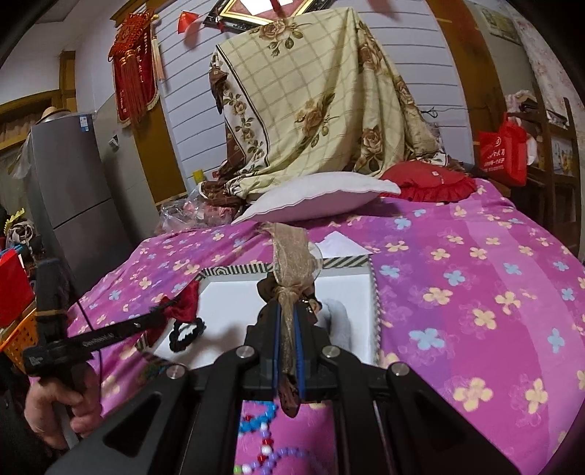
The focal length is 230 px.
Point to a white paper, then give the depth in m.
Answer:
(344, 243), 0.454 m

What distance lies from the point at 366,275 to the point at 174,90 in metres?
1.51

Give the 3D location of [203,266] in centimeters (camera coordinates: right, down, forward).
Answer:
(-20.5, 4.3, 55.3)

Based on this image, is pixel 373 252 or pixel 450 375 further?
pixel 373 252

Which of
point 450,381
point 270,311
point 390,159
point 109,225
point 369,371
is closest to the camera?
point 369,371

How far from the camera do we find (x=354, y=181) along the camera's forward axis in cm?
51.3

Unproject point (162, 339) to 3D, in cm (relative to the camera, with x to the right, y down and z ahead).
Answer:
(-20.2, 15.1, 31.7)

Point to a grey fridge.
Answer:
(73, 190)

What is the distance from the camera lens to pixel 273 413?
0.18 meters

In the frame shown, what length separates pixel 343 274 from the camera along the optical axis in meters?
0.36

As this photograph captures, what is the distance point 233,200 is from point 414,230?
2.531 ft

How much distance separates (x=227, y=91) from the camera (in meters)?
0.86

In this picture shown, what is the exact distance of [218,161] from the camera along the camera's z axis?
3.974 ft

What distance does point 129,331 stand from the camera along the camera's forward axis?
6.69 inches

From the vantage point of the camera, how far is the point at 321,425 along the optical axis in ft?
0.52

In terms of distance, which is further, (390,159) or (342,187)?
(390,159)

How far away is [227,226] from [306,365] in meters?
0.79

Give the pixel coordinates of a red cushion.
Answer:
(431,181)

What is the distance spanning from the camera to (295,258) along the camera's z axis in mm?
154

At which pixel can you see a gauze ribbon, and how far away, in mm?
[293,256], 154 mm

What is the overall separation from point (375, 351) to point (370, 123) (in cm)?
91.4
